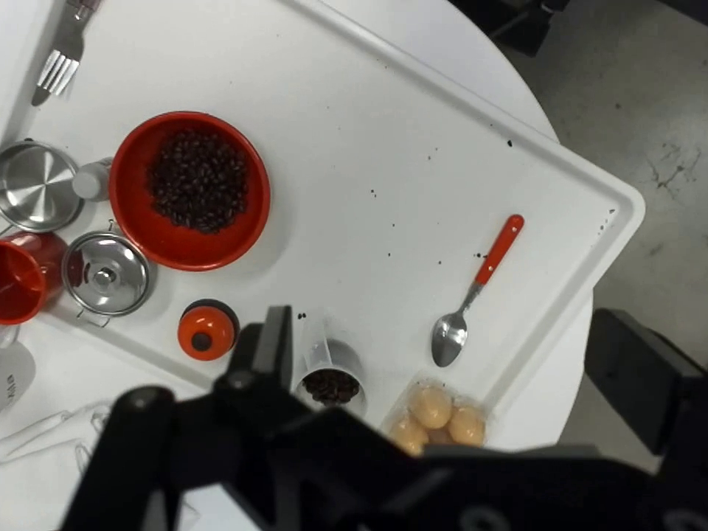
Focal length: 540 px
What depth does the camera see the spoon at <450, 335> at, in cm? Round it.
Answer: Its depth is about 64 cm.
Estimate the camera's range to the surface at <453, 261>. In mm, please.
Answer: It's roughly 625 mm from the lens.
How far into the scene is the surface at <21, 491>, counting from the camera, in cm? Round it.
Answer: It's about 65 cm away.
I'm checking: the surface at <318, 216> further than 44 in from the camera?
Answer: no
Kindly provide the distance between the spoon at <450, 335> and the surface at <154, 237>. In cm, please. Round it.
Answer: Around 35 cm.
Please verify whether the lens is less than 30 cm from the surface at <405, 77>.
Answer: no
